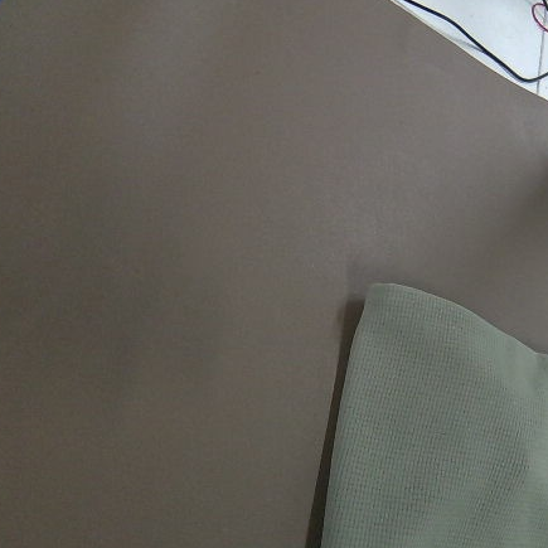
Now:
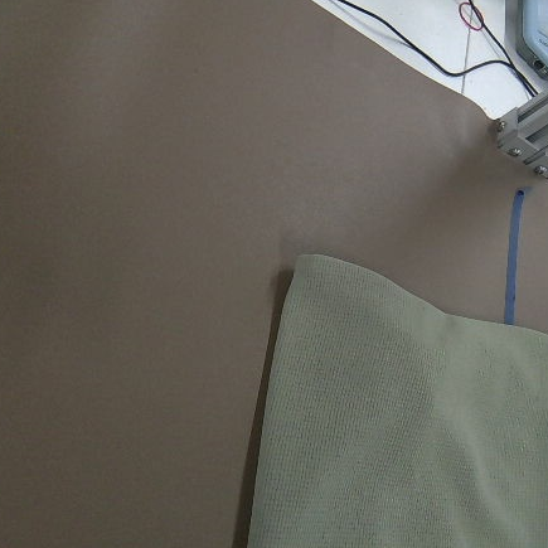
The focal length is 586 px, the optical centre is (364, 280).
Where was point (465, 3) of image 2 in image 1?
[539, 4]
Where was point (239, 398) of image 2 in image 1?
[303, 457]
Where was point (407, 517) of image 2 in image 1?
out of view
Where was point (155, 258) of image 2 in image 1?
[208, 289]
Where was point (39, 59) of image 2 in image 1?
[83, 58]
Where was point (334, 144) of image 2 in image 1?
[409, 155]
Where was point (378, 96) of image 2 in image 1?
[457, 101]
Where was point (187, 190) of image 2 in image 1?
[245, 209]
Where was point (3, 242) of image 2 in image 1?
[34, 270]
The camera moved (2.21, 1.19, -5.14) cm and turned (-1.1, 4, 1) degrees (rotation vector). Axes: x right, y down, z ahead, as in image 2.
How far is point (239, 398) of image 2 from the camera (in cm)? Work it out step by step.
Match in image 1: (303, 457)
Lens distortion: small
Corrected for the turn = (303, 457) rotated by (1.1, -4, -1) degrees = (265, 448)
Parallax in y = 448 - 398 = 50 px
Pixels from centre = 448 - 280 = 168 px
Depth = (focal length * move down - pixels from centre * move ahead) / parallax = (586 * 1.19 - 168 * (-5.14)) / 50 = (697.34 - (-863.52)) / 50 = 1560.86 / 50 = 31.2 cm
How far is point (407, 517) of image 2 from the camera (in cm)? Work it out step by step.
Match in image 1: out of view, so can't triangulate
Depth by eye: about 34.7 cm
